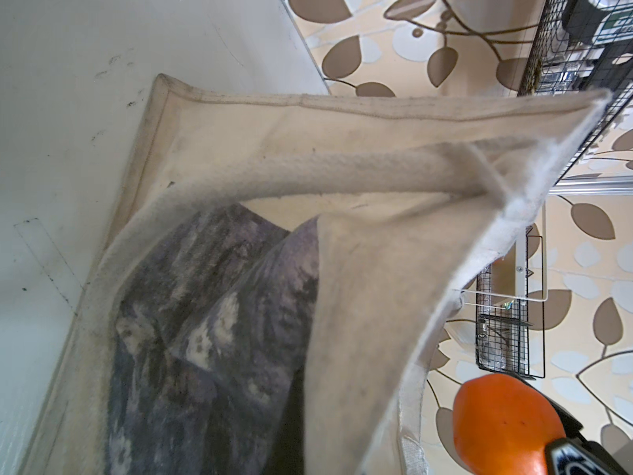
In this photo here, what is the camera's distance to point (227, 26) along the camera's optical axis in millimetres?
309

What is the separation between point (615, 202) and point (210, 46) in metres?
1.023

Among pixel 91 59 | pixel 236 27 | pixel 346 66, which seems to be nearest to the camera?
pixel 91 59

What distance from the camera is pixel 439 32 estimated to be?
1.431 feet

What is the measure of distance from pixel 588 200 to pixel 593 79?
63.9 centimetres

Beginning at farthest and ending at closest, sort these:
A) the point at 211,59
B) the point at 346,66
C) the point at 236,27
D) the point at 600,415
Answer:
the point at 600,415
the point at 346,66
the point at 236,27
the point at 211,59

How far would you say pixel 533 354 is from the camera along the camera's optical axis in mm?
692

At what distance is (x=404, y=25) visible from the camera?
0.435m

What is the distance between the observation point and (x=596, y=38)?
257mm

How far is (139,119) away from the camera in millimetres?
227

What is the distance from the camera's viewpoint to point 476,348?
0.727 metres

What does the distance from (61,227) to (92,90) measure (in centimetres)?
9.8

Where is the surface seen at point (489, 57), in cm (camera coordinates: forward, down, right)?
(45.9, -29.2, 30.0)

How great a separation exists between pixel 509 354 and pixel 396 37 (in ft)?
2.420

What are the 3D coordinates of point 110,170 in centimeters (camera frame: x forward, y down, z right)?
(20.9, -5.0, -16.4)

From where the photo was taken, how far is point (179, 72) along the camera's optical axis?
0.257 metres

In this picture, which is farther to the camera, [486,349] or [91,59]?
[486,349]

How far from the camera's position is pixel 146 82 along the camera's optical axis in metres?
0.231

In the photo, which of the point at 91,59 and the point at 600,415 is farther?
the point at 600,415

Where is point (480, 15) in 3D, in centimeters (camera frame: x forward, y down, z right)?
(40.3, -31.5, 25.0)

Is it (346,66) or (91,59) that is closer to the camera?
(91,59)

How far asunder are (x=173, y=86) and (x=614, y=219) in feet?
3.424

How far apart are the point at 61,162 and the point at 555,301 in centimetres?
99.7
